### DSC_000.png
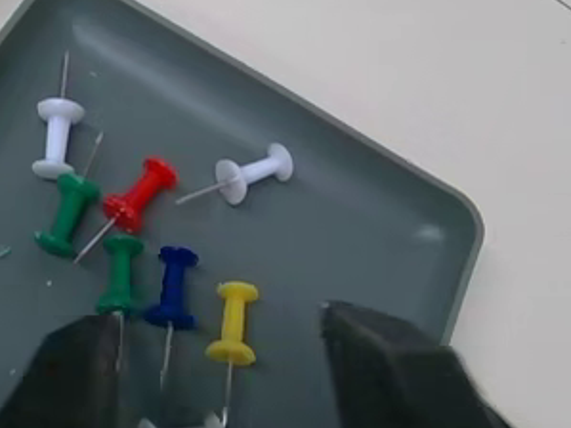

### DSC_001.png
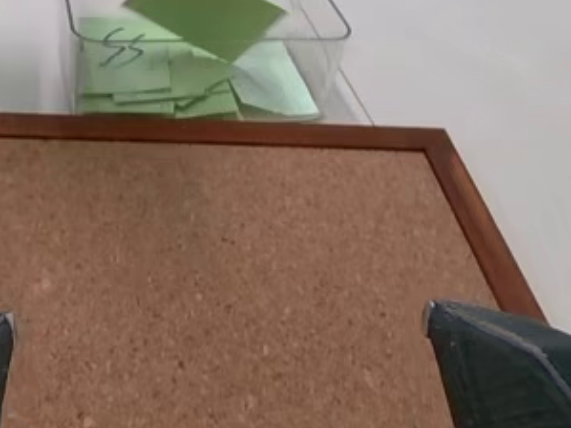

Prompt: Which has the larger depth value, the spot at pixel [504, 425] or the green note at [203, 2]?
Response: Of the two, the spot at pixel [504, 425] and the green note at [203, 2], the farther is the green note at [203, 2].

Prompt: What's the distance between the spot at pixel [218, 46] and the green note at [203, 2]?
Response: A string stretched from the spot at pixel [218, 46] to the green note at [203, 2] would measure 4.1 cm.

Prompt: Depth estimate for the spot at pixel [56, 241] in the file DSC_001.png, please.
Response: The distance from the camera to the spot at pixel [56, 241] in the file DSC_001.png is 31.1 cm.

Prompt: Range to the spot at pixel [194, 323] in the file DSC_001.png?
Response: The z-distance from the camera to the spot at pixel [194, 323] in the file DSC_001.png is 29.6 cm.

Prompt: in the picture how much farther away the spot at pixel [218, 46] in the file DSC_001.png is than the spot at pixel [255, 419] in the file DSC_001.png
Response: Depth-wise, the spot at pixel [218, 46] in the file DSC_001.png exceeds the spot at pixel [255, 419] in the file DSC_001.png by 12.9 cm.

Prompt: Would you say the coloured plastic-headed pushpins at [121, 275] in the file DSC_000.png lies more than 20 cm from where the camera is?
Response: No.

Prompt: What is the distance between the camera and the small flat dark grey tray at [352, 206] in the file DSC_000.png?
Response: The small flat dark grey tray at [352, 206] in the file DSC_000.png is at a depth of 17.7 cm.

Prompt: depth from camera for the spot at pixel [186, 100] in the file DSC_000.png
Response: From where the picture was taken, the spot at pixel [186, 100] in the file DSC_000.png is about 16.6 cm away.

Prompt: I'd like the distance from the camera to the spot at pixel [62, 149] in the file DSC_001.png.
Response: Measured from the camera, the spot at pixel [62, 149] in the file DSC_001.png is 35.7 cm away.

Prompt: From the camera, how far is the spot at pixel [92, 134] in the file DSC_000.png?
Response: Looking through the camera, the spot at pixel [92, 134] in the file DSC_000.png is about 15.3 cm away.

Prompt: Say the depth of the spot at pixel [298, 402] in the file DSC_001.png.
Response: The distance between the lens and the spot at pixel [298, 402] in the file DSC_001.png is 28.2 cm.

